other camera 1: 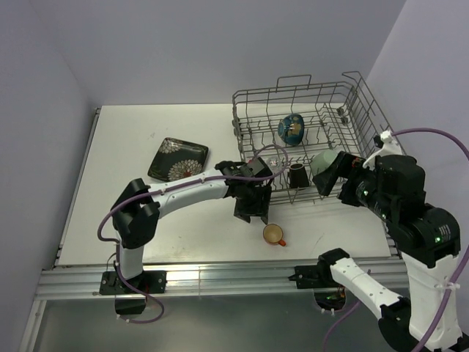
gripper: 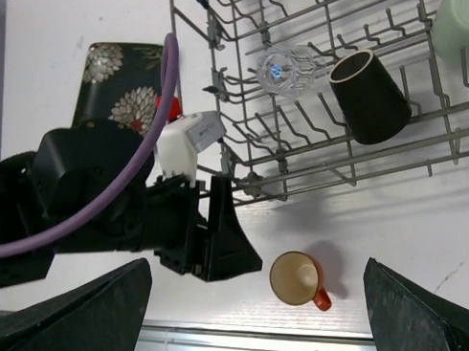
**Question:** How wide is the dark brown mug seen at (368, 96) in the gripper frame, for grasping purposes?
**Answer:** I'd estimate 0.059 meters.

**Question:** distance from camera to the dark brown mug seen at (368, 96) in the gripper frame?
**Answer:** 0.368 meters from the camera.

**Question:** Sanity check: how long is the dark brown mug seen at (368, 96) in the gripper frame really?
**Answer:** Maybe 0.094 meters.

